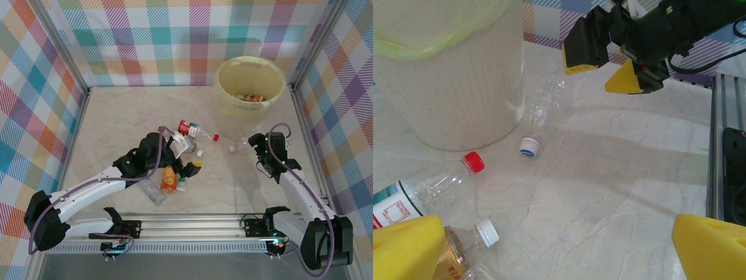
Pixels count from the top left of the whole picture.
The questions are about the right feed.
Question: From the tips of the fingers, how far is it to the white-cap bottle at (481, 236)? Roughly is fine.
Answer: 21 cm

